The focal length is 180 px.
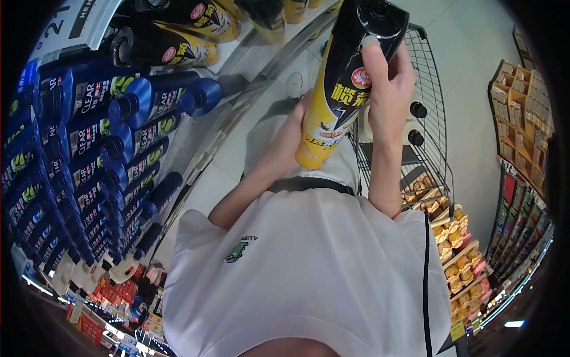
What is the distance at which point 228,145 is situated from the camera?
4.503ft

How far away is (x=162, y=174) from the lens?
53.1 centimetres

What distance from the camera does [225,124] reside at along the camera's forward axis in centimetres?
83.9

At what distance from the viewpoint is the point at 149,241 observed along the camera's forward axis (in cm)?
68.7

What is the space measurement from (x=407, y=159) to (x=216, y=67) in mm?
963

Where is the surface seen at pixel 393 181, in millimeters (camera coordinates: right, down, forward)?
(168, 1, 236)

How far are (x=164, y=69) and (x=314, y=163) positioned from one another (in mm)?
333

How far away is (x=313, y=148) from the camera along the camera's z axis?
0.287 m

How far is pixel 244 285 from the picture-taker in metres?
0.188

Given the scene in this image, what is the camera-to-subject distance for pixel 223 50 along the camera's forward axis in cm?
33.9

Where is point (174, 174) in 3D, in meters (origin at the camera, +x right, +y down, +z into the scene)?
(-0.406, -0.024, 0.608)

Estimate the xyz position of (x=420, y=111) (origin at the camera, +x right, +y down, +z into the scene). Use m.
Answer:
(0.506, -0.249, 0.484)

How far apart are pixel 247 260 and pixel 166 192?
0.476 m

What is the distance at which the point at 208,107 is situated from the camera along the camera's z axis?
0.304 metres

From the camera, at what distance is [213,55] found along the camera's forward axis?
1.039ft
